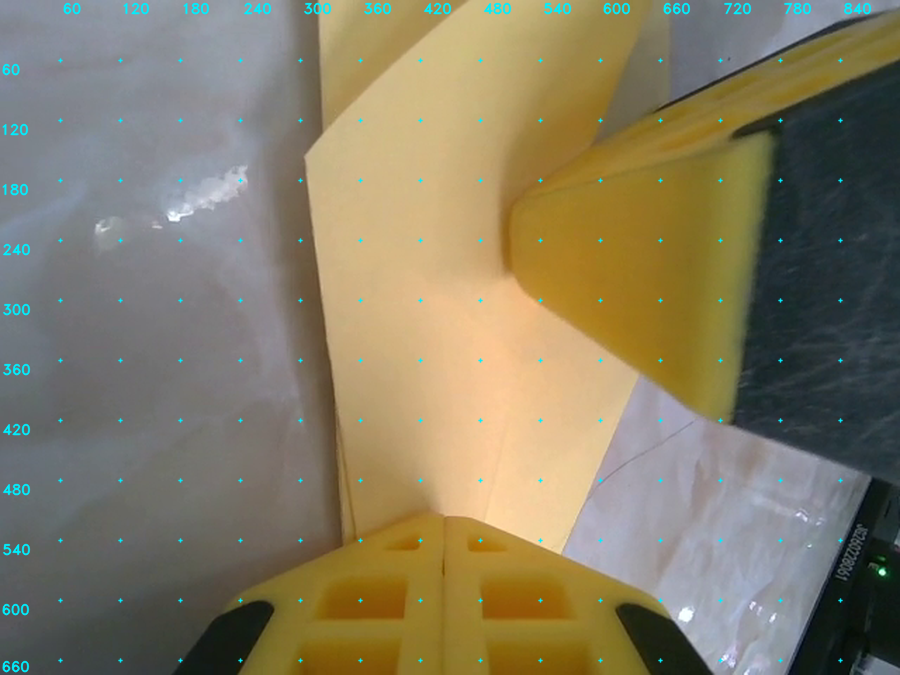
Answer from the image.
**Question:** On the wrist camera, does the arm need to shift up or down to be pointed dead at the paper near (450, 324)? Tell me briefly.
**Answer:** The answer is up.

